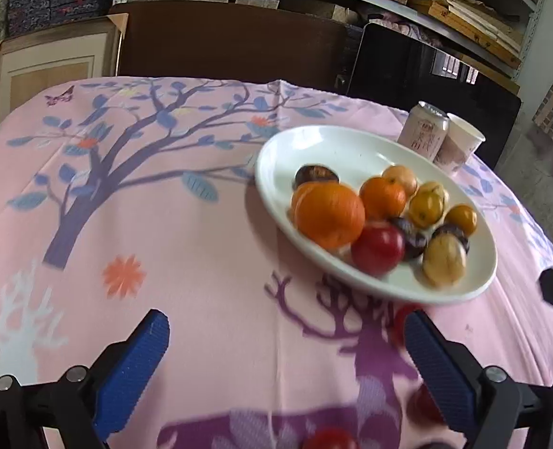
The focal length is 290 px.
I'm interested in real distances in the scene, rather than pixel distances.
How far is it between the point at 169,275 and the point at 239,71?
0.99 meters

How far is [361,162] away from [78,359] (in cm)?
35.4

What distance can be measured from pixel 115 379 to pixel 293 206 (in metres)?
0.16

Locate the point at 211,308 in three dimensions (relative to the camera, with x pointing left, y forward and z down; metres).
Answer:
(0.042, 0.178, 0.053)

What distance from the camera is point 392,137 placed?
46.3cm

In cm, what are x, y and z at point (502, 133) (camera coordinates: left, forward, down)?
(-116.3, 114.1, -48.2)

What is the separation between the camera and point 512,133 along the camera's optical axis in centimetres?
120.7

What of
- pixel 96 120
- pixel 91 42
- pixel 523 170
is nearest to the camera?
pixel 96 120

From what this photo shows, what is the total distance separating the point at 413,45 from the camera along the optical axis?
884mm

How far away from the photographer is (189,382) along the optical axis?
0.14m

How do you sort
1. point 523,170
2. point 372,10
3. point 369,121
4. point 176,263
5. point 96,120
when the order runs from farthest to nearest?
1. point 523,170
2. point 372,10
3. point 369,121
4. point 96,120
5. point 176,263

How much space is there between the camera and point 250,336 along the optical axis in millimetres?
170

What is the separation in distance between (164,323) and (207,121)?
12.14 inches

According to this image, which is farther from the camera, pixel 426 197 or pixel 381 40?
pixel 381 40

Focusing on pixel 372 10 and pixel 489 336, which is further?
pixel 372 10

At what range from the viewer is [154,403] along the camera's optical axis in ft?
0.42

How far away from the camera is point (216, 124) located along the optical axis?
358 mm

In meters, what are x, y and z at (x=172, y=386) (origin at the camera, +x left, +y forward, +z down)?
(0.058, 0.137, 0.088)

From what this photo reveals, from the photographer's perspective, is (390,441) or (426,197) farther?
(426,197)

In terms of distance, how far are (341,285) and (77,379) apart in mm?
185

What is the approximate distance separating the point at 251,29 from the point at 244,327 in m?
1.05

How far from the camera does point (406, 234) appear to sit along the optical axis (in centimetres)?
22.7

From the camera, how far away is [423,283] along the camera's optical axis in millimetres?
219
